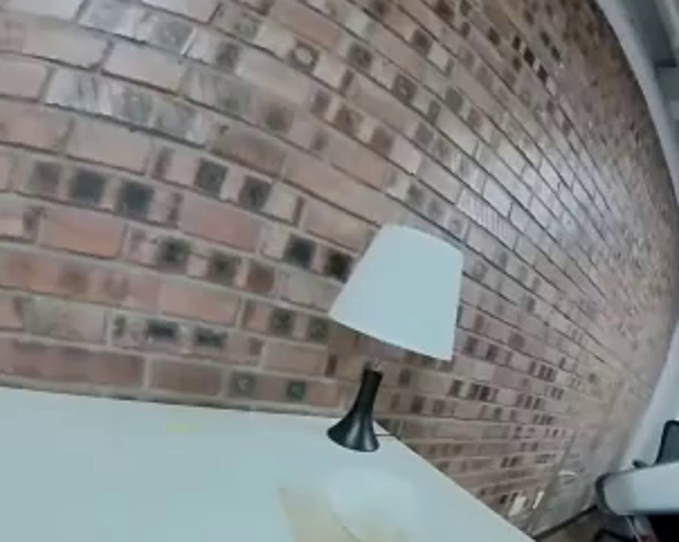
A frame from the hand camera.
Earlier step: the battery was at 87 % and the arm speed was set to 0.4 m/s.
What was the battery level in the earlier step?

The battery was at 87 %.

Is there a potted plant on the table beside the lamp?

No, there isn't.

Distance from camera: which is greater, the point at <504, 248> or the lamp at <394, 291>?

The point at <504, 248>.

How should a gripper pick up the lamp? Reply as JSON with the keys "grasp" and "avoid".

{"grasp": "the narrow part of the base", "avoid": "squeezing the shade"}

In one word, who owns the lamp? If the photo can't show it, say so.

Unknown

